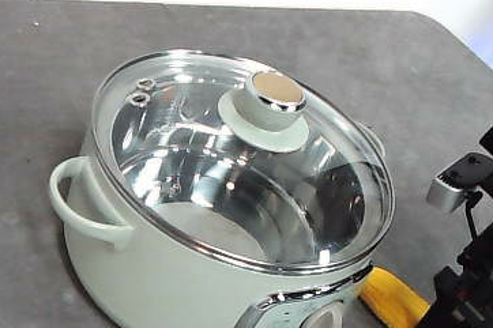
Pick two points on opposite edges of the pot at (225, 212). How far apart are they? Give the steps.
Actual span ≈ 21.9 cm
Edges: (83, 142), (361, 281)
Span in the image = √((361 − 83)² + (281 − 142)²) = 311 px
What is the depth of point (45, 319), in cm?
47.8
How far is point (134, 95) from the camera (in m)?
0.484
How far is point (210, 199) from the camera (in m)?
0.590
